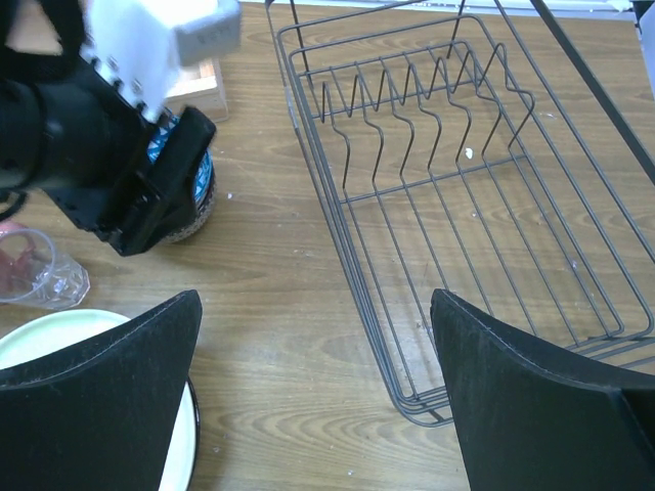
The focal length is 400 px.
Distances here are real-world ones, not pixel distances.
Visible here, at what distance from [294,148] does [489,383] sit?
391mm

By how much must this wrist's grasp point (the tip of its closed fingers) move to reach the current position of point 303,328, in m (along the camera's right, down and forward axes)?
(-0.019, 0.057, 0.228)

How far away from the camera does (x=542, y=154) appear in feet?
1.458

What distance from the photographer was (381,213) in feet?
1.376

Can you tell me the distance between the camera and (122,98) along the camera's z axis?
208 millimetres

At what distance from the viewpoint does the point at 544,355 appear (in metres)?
0.084

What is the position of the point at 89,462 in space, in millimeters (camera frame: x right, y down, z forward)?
(-49, 44, 81)

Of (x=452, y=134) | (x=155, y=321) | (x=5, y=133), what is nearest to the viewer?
(x=155, y=321)

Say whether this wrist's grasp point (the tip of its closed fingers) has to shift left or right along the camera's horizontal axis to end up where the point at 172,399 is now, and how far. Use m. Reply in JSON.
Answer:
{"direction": "left", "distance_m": 0.042}

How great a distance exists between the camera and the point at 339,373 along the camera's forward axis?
1.189 ft

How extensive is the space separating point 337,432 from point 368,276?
0.144 metres

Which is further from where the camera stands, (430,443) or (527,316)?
(527,316)

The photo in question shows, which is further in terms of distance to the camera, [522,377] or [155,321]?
[155,321]

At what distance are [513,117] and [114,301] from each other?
1.561ft

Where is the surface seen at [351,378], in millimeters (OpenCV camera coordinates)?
(19, 118, 360)

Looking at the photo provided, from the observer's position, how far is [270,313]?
0.383m

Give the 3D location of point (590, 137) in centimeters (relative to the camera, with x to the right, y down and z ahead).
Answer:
(29.6, -12.6, 45.3)

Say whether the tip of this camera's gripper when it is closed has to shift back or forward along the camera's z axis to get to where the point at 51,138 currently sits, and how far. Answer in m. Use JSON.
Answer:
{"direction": "forward", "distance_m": 0.034}

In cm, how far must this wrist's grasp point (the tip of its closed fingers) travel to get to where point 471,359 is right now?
6.1

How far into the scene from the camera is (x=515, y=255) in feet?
1.315

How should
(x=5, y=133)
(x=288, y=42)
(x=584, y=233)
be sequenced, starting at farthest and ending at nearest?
(x=288, y=42) → (x=584, y=233) → (x=5, y=133)

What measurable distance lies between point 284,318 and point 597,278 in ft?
1.013

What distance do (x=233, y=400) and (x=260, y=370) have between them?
0.111 feet

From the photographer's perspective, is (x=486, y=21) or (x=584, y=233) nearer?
(x=584, y=233)

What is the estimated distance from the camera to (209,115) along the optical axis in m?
0.451

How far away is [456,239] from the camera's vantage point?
408 mm

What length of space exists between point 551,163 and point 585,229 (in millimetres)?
83
